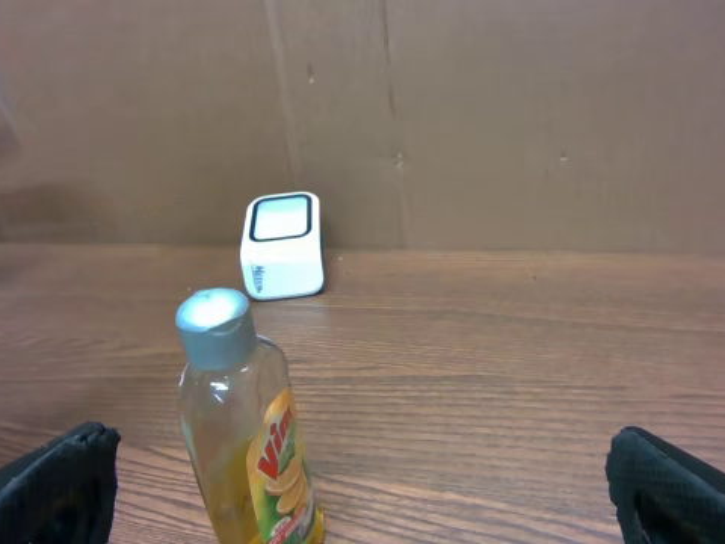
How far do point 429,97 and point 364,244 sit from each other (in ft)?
0.696

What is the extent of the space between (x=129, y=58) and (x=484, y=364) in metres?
0.614

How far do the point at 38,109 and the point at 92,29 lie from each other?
180 mm

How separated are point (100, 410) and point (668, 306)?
522 millimetres

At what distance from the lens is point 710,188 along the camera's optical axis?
0.513m

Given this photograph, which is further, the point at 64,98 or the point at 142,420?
the point at 64,98

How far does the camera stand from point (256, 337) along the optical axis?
0.222 metres

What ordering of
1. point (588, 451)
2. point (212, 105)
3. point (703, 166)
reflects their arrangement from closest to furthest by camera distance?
point (588, 451)
point (703, 166)
point (212, 105)

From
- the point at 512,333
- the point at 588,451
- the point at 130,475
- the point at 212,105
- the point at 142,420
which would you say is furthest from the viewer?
the point at 212,105

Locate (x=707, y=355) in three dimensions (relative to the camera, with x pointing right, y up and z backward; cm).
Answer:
(28.0, -6.8, -38.6)

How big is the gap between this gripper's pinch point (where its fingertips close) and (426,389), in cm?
30.8

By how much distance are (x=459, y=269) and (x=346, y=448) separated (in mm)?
295

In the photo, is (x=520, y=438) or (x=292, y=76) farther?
(x=292, y=76)

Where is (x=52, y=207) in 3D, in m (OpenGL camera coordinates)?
(-0.530, 0.110, -0.844)

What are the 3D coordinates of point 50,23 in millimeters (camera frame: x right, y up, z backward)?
(-432, 345, -683)

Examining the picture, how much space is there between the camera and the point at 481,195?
59.5cm

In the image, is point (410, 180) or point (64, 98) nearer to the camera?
point (410, 180)

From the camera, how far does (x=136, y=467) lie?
0.352 metres

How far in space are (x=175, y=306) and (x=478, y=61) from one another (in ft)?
1.444

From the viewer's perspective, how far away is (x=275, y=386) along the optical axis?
226 millimetres

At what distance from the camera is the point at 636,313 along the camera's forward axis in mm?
451

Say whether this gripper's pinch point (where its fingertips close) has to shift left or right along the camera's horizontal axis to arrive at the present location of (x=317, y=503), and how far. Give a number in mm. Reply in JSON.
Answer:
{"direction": "left", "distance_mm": 30}

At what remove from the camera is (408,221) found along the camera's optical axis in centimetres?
64.0

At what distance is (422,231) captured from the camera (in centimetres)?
64.1

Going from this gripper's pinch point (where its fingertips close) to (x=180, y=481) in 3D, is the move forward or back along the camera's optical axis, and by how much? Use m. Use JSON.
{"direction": "forward", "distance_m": 0.241}

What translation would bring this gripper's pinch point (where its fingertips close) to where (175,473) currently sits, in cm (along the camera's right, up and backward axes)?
(-13.1, -10.5, -24.7)

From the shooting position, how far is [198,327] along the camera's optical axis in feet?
0.658
